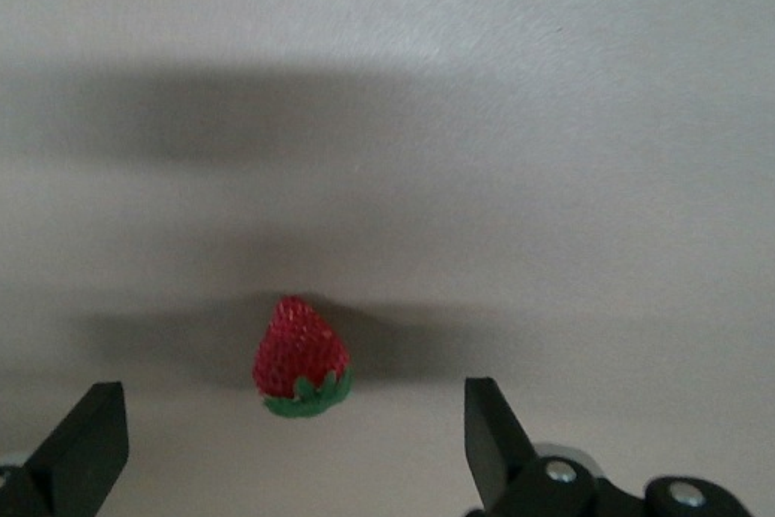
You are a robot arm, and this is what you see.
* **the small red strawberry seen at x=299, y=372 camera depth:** 7.1 in
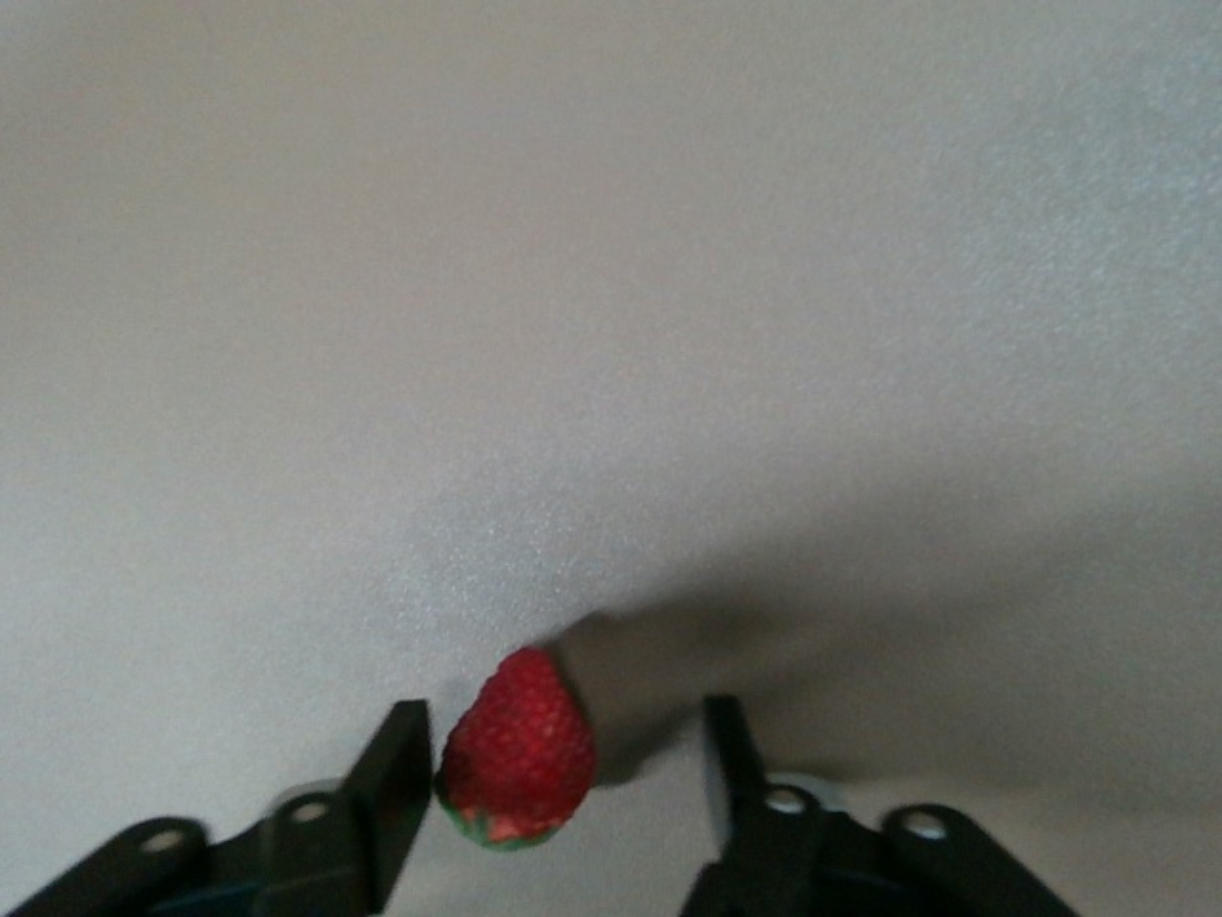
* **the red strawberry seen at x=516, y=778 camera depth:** 5.3 in
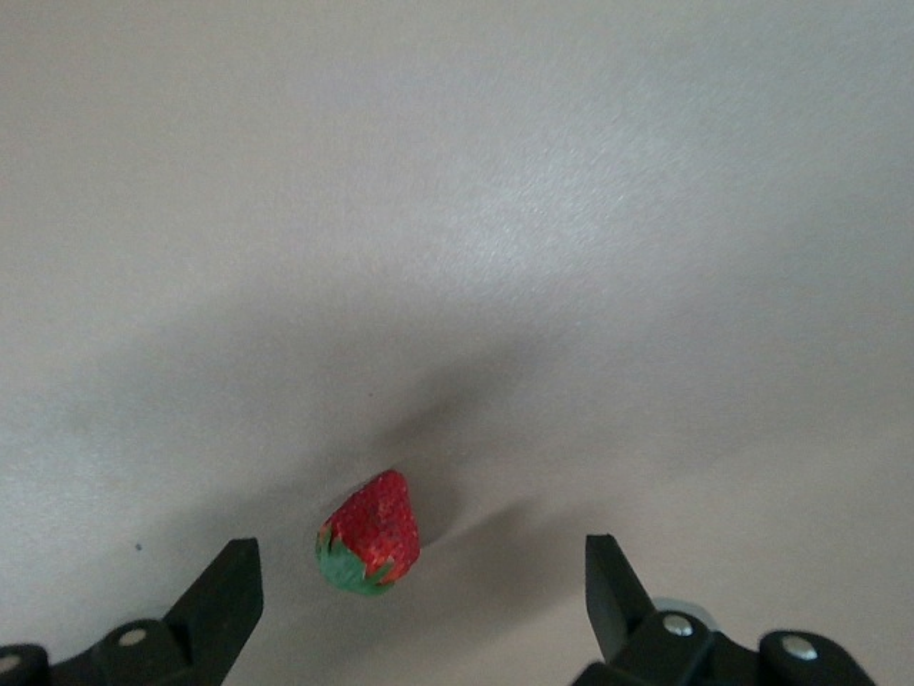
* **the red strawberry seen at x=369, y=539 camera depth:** 6.6 in
